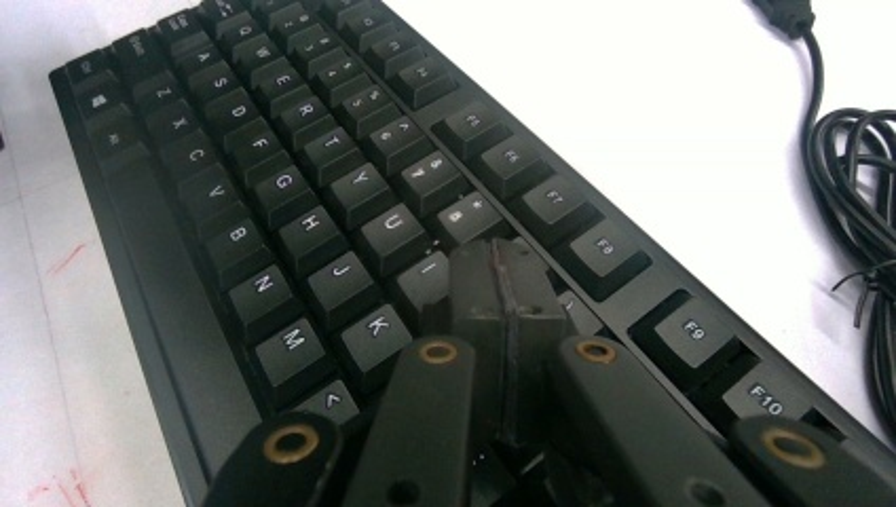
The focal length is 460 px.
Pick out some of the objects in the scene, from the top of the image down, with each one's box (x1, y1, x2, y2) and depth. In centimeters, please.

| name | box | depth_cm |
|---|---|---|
| black keyboard | [51, 0, 894, 505] | 13.4 |
| coiled black cable | [799, 27, 896, 435] | 14.2 |

